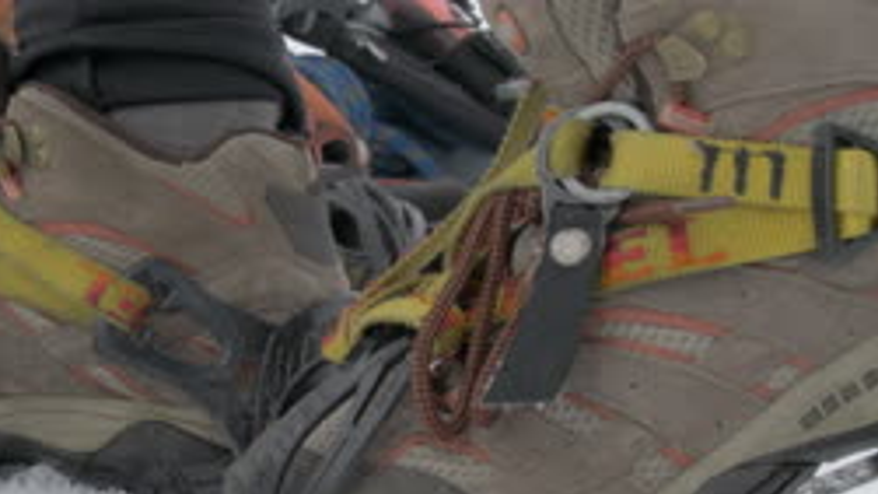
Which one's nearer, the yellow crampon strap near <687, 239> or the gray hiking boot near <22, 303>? Should be the yellow crampon strap.
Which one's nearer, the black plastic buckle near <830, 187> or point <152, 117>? Should be the black plastic buckle near <830, 187>.
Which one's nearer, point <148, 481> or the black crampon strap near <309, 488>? Should be the black crampon strap near <309, 488>.
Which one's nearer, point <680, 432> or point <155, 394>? Should be point <680, 432>.
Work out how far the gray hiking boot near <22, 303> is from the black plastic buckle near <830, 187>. It comes to 0.341 meters.
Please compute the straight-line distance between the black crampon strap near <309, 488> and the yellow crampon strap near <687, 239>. About 0.137 meters apart.
